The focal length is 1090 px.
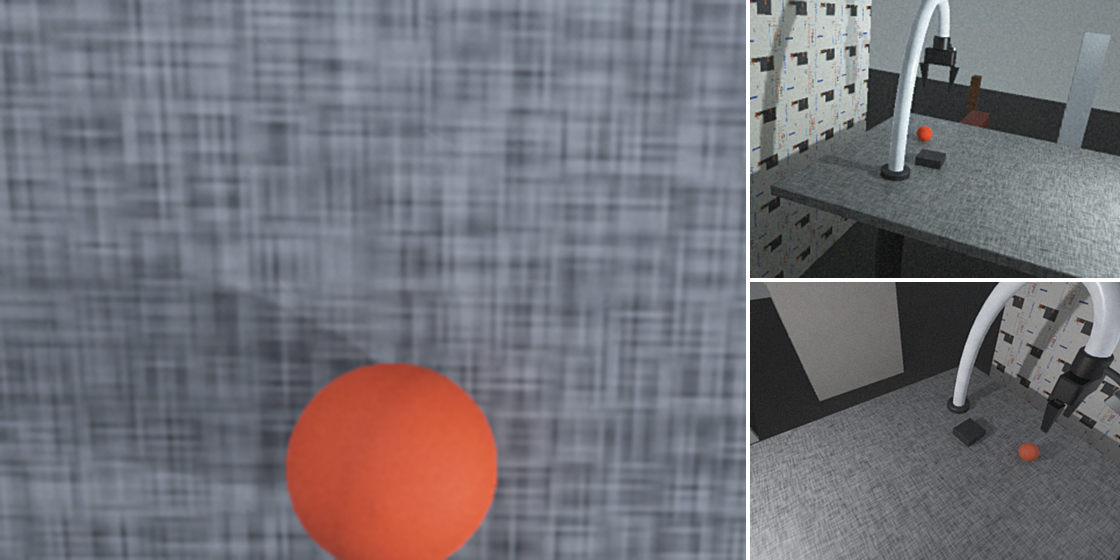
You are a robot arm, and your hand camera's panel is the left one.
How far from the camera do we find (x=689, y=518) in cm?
32.9

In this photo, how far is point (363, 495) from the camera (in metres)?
0.278

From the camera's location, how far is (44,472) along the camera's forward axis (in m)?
0.349

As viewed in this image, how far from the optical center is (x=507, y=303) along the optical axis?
0.323m

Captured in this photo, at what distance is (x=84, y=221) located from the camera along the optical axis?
0.333 meters

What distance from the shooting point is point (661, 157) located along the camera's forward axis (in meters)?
0.310

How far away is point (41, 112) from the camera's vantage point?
32.8cm

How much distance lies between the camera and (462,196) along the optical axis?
318 mm
